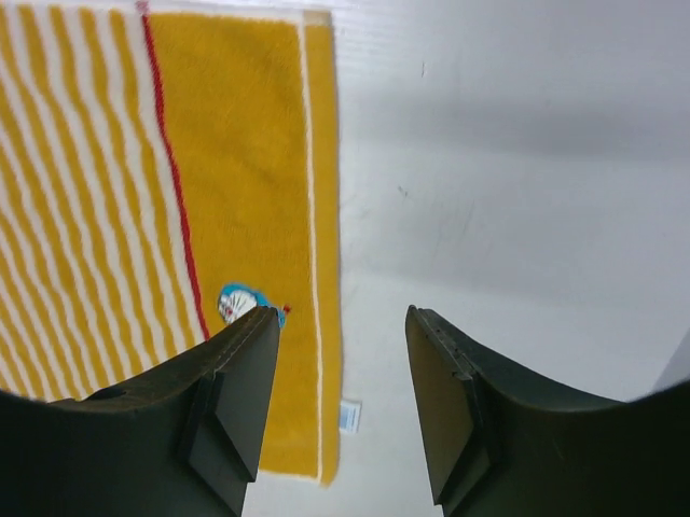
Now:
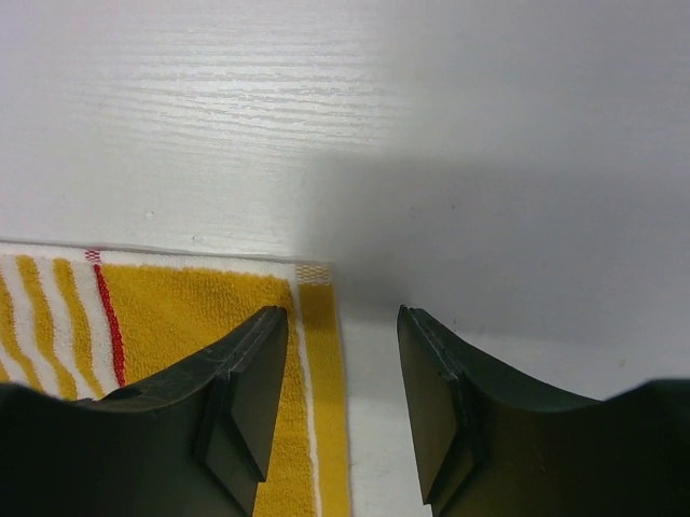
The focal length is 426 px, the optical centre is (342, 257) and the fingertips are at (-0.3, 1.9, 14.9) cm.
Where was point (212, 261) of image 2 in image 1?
[238, 7]
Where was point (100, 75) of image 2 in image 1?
out of view
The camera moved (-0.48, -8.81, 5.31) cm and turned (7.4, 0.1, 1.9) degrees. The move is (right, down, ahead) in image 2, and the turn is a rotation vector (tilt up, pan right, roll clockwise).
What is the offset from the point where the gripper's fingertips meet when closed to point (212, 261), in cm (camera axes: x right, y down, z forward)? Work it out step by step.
Same point in image 1: (238, 7)
Lens distortion: small
With the camera's turn undone = (238, 7) rotated by (-7.4, -0.1, -1.9) degrees = (237, 79)
Disparity in y = 79 − 261 = -182 px
Pixels from centre = 79 − 257 = -178 px
Depth = (focal length × move down − pixels from centre × move ahead) / disparity = (426 × (-8.81) − (-178) × 5.31) / (-182) = (-3753.06 − (-945.18)) / (-182) = -2807.88 / (-182) = 15.4 cm
Right of the camera = (x − centre x) × depth / focal length = (212 − 342) × 15.4 / 426 = -4.7 cm
Down from the camera = (y − centre y) × depth / focal length = (261 − 257) × 15.4 / 426 = 0.1 cm
Offset = (right, down, depth) − fingertips = (-4.7, 0.1, 15.4) − (-0.3, 1.9, 14.9) = (-4.4, -1.8, 0.5) cm
Between the fingers? no
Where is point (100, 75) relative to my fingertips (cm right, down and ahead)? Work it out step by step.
Same point in image 1: out of view, so can't triangulate
Depth by eye ≈ 13.2 cm
Right of the camera = (x − centre x) × depth / focal length = (100 − 342) × 13.2 / 426 = -7.5 cm
Down from the camera = (y − centre y) × depth / focal length = (75 − 257) × 13.2 / 426 = -5.6 cm
Offset = (right, down, depth) − fingertips = (-7.5, -5.6, 13.2) − (-0.3, 1.9, 14.9) = (-7.2, -7.5, -1.7) cm
Between the fingers? no
